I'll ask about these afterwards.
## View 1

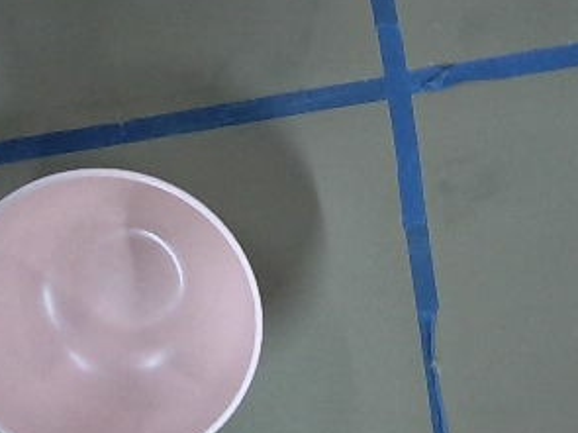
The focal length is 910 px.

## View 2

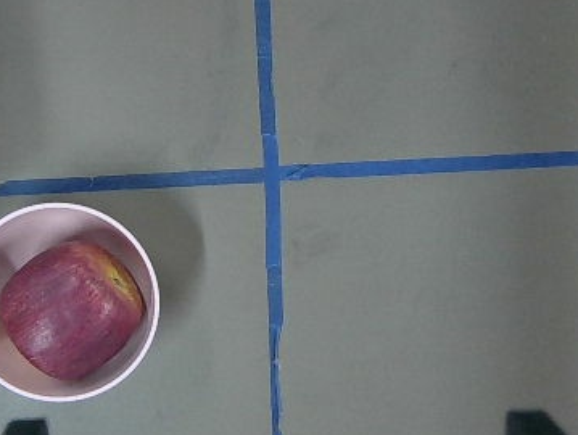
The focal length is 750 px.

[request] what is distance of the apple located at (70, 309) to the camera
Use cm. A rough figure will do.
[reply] Approximately 45 centimeters.
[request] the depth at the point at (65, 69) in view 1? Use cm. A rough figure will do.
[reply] Maybe 38 centimeters.
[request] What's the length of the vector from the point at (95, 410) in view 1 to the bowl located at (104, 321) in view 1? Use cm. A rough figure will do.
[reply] Approximately 4 centimeters.
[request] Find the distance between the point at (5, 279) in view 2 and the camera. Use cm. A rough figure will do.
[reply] Somewhere near 47 centimeters.
